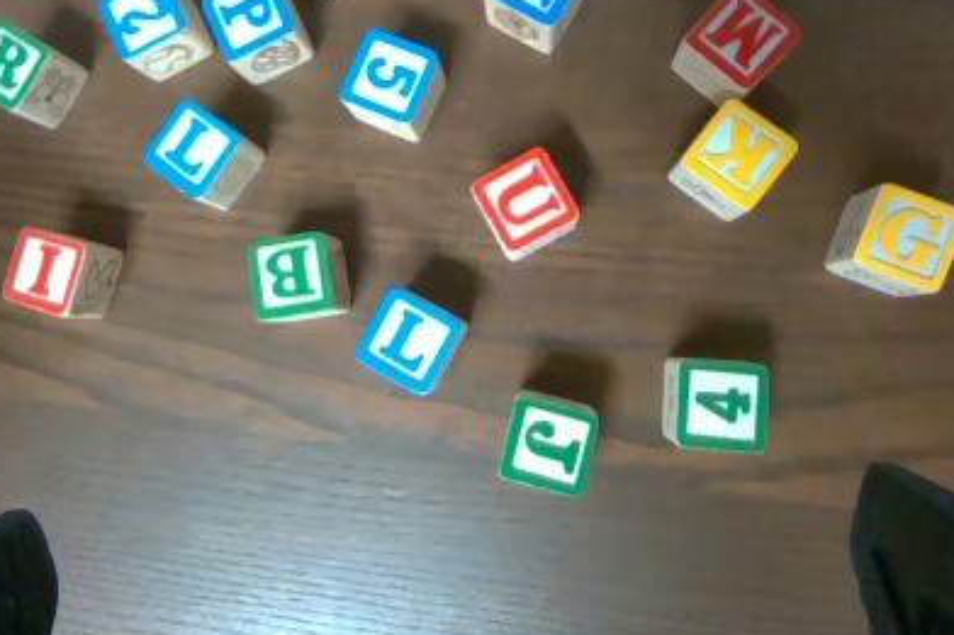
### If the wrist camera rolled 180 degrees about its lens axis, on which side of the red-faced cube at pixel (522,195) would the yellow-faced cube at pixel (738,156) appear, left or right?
left

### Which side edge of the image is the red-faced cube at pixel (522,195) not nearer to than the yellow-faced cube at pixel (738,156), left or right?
right

